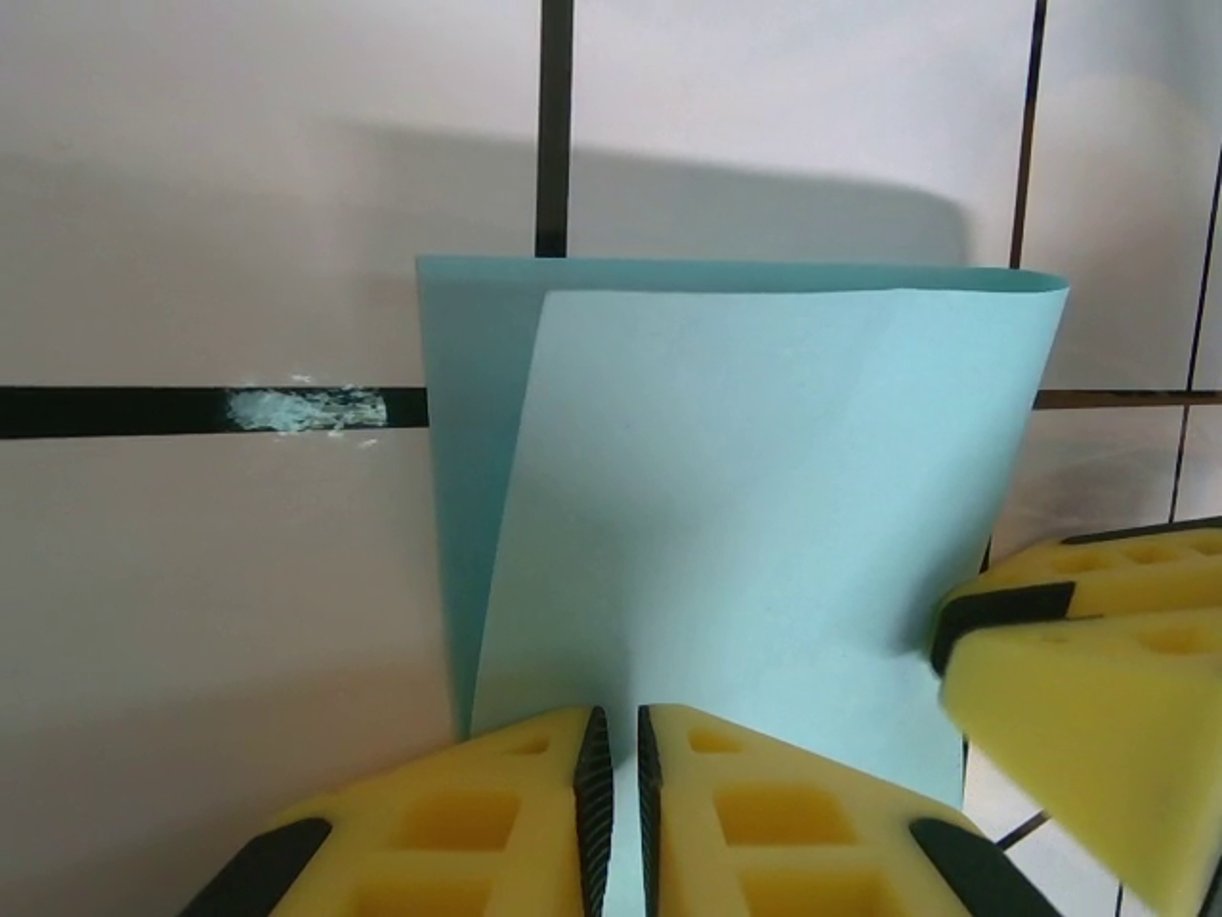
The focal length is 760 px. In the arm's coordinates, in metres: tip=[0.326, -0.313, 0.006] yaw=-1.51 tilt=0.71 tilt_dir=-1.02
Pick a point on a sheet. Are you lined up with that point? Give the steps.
Sheet: at (764, 497)
Going straight down, the gripper lands at: (612, 734)
Gap right in the picture: about 0.024 m
Gap up in the picture: about 0.028 m
Picture right, in the arm's axes = (cos(yaw), sin(yaw)) = (cos(-1.51), sin(-1.51)) = (0.061, -0.998)
Picture up, in the arm's axes = (-sin(yaw), cos(yaw)) = (0.998, 0.061)
Move = gap right * picture right + gap up * picture up = 0.024 * (0.061, -0.998) + 0.028 * (0.998, 0.061) = (0.029, -0.022) m
Goal = tip + move = (0.326, -0.313) + (0.029, -0.022) = (0.355, -0.335) m
Distance to move = sqrt(0.029^2 + (-0.022)^2) = 0.036 m
Lined up (within 0.02 m)? 0.036 >= 0.02, so no
